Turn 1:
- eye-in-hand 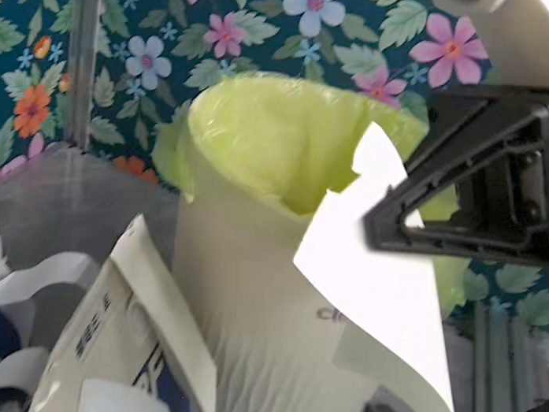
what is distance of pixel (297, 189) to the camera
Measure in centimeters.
64.1
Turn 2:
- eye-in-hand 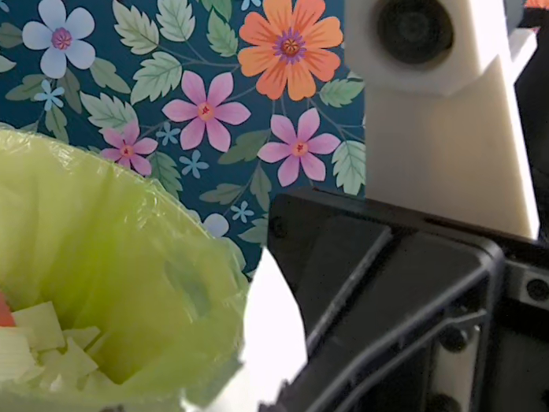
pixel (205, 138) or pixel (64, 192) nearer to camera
pixel (64, 192)
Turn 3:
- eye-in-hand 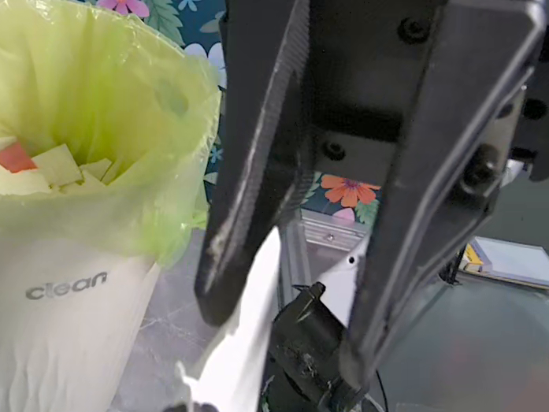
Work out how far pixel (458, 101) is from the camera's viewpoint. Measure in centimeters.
12.3
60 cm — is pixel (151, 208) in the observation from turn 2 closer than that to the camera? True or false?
true
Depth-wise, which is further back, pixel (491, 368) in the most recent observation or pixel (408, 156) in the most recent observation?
pixel (491, 368) in the most recent observation
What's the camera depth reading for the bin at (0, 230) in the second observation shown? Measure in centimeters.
43.1
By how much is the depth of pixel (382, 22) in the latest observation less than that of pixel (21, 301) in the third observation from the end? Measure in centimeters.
27.2
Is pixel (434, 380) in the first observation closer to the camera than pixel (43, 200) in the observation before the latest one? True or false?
true
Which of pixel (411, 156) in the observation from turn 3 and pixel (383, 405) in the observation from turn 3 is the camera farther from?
pixel (383, 405) in the observation from turn 3
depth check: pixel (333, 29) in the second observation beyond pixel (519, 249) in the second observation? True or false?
true
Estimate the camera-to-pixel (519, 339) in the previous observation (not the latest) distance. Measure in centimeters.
15.7
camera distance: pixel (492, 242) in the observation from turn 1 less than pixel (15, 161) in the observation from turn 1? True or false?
true
